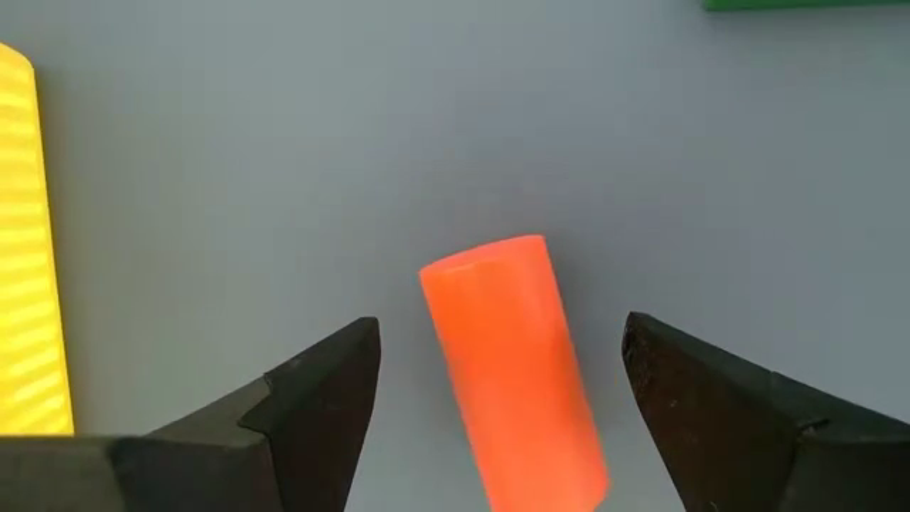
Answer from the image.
Q: For the TCP to reach the yellow tray at (x=31, y=242), what translation is needed in the TCP frame?
A: To get to the yellow tray at (x=31, y=242): 13.2 cm left, 1.6 cm up and 2.7 cm forward.
Q: Estimate how far the small red-orange rounded block at (x=515, y=373) sits to the left or right of the gripper tips.
A: About 0.2 cm right.
